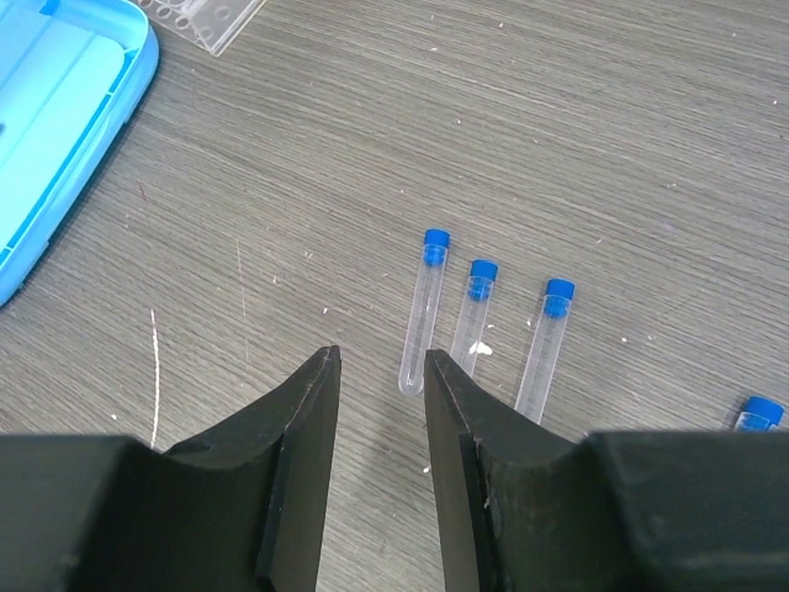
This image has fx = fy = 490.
For the blue tray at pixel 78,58, what's the left/right correction for the gripper? Tell me briefly. 0.206 metres to the left, approximately.
Check the distance from my fingertips to the blue cap at pixel 437,239. Tell me briefly. I'd put it at 0.114 metres.
tcp to the blue tray along the approach axis, how far
Tell me briefly. Approx. 0.250 metres.
